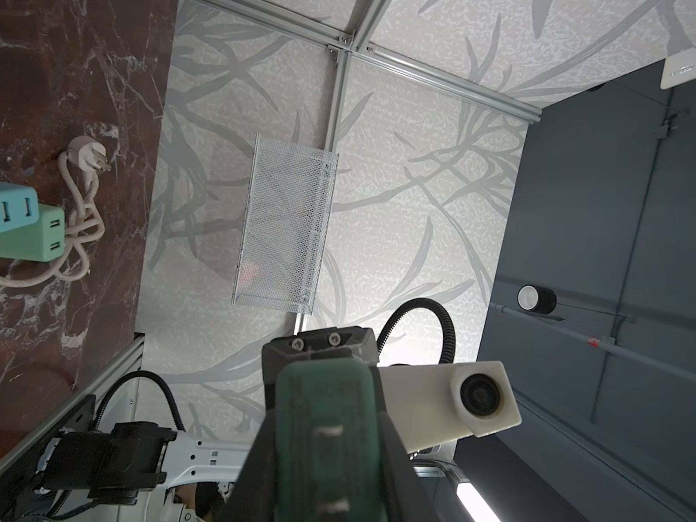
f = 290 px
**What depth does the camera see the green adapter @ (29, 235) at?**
219 millimeters.

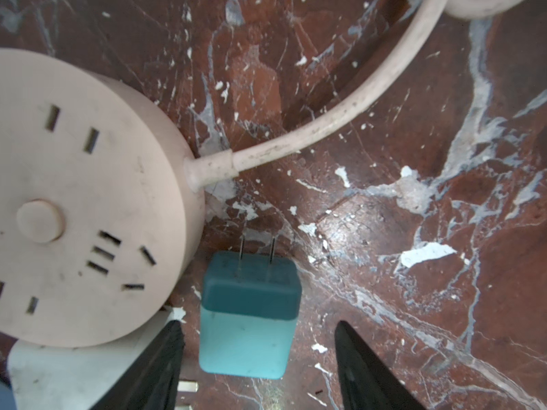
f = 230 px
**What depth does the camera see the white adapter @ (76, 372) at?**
90 millimeters.

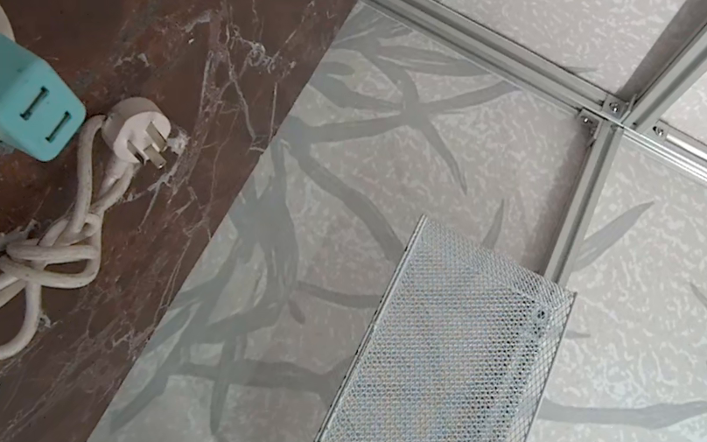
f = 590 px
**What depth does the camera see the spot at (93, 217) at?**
382 millimeters.

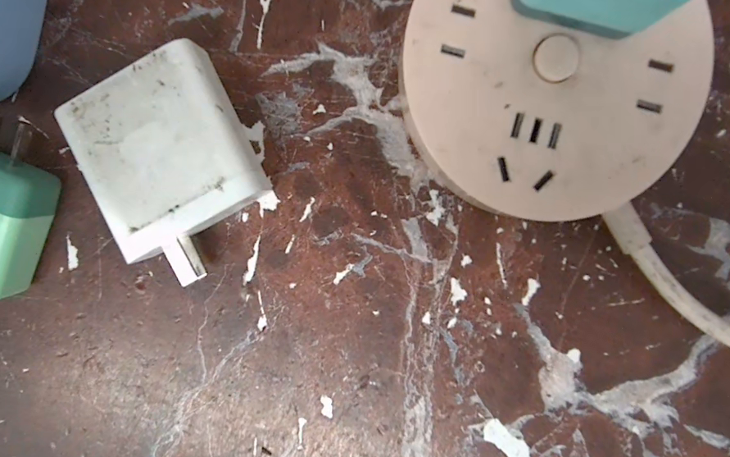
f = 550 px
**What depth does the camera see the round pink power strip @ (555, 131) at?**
185 millimeters.

